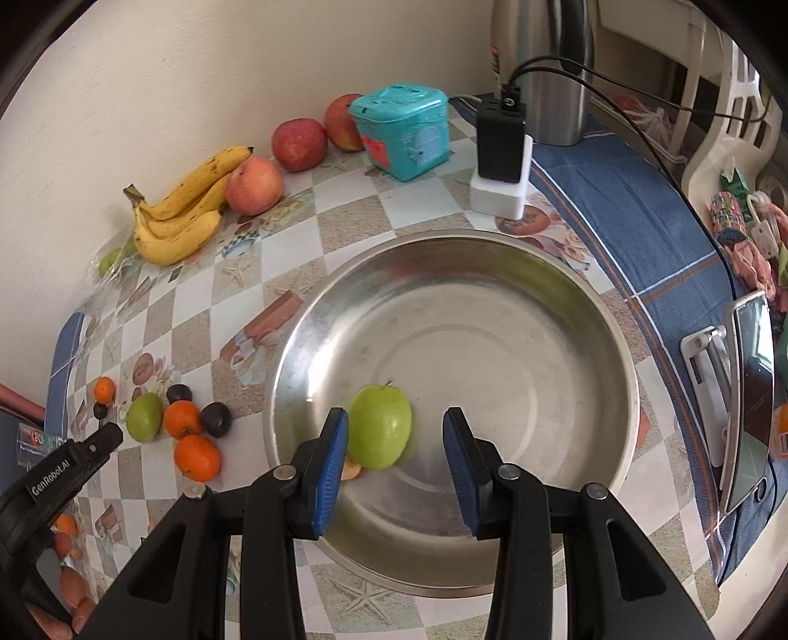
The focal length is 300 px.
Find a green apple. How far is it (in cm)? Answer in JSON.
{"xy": [381, 425], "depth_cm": 16.0}
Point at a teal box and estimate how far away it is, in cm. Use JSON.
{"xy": [403, 131], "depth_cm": 22.8}
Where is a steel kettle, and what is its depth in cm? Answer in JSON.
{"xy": [551, 105], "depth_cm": 23.8}
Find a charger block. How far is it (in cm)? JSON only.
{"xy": [499, 163], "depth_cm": 20.3}
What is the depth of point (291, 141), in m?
0.296
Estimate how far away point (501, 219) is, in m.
0.244
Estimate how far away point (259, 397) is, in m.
0.224
